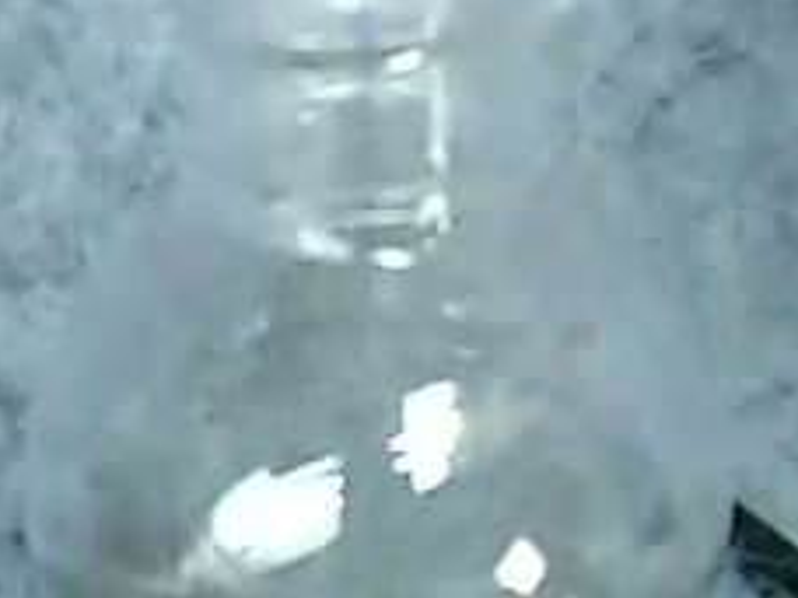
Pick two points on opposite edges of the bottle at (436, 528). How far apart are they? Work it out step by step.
Physical span ≈ 5.2 cm
Edge pixels: (29, 528), (722, 528)
Span in pixels = 722 - 29 = 693 px
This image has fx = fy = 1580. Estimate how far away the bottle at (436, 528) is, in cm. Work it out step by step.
Depth = focal length × physical span / span in pixels = 1580 × 5.2 / 693 = 11.9 cm
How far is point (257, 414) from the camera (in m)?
0.116
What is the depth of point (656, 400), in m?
0.118
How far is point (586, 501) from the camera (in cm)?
11.8
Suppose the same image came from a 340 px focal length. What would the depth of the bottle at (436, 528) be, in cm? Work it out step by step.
Depth = focal length × physical span / span in pixels = 340 × 5.2 / 693 = 2.6 cm
